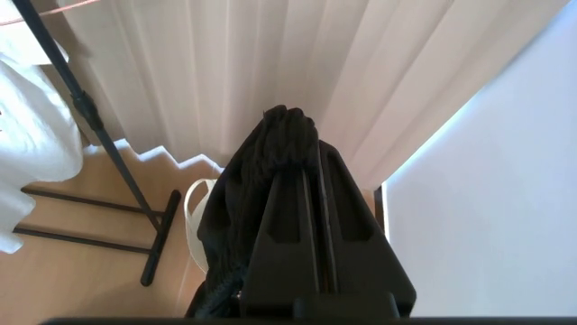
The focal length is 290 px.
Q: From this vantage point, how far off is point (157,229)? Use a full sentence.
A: Looking through the camera, point (157,229) is about 47 inches away.
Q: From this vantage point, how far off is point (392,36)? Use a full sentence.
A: Looking through the camera, point (392,36) is about 31 inches away.
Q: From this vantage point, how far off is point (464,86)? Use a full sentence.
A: Looking through the camera, point (464,86) is about 35 inches away.
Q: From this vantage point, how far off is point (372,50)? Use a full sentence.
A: Looking through the camera, point (372,50) is about 32 inches away.
